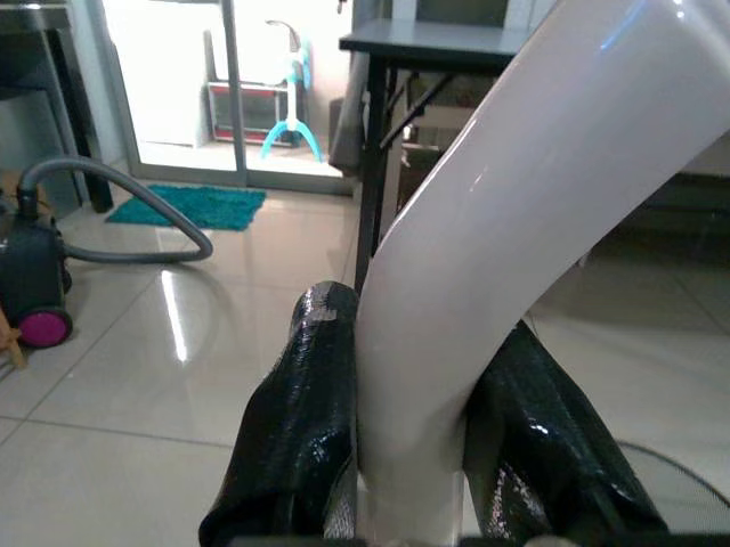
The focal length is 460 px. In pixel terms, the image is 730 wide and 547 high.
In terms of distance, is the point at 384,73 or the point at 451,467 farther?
the point at 384,73

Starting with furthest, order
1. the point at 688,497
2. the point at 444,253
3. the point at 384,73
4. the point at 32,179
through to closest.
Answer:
the point at 32,179 → the point at 384,73 → the point at 688,497 → the point at 444,253

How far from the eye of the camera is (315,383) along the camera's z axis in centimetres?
5.8

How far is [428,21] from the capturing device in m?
1.061

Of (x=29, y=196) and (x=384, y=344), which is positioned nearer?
(x=384, y=344)

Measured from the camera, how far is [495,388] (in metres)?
0.061

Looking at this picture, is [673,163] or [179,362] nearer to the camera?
[673,163]

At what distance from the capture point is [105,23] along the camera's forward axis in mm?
1415

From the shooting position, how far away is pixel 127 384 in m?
0.894

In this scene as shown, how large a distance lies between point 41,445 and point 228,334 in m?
0.372

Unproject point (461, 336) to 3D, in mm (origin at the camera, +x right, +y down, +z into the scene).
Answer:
(13, 9, 62)

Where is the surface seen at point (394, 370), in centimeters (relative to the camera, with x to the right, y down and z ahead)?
(0.4, 1.5, 6.5)

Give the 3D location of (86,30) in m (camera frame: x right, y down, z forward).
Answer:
(-0.832, -0.707, 1.380)

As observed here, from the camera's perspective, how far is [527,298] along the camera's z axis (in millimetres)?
63

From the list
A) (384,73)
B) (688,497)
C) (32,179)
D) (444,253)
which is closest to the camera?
(444,253)

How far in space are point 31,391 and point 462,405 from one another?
105.8cm

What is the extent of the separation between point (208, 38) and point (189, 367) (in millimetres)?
1097

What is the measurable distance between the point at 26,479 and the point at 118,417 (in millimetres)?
151

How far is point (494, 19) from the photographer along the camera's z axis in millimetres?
1031

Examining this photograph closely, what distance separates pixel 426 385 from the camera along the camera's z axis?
0.065 meters

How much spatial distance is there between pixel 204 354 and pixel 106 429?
216mm

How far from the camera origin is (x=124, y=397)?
87.1 centimetres

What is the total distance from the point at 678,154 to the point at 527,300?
27 mm
